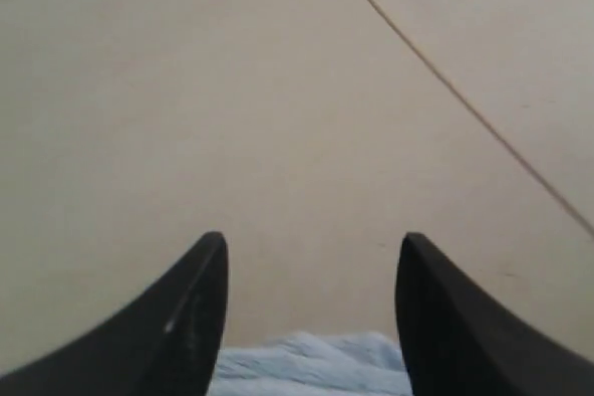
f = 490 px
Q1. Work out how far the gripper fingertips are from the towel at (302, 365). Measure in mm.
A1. 199

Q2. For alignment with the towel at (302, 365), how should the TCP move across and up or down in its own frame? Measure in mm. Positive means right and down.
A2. [-8, 154]

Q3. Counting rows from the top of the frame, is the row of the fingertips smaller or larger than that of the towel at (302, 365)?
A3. smaller

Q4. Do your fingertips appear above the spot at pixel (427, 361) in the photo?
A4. yes

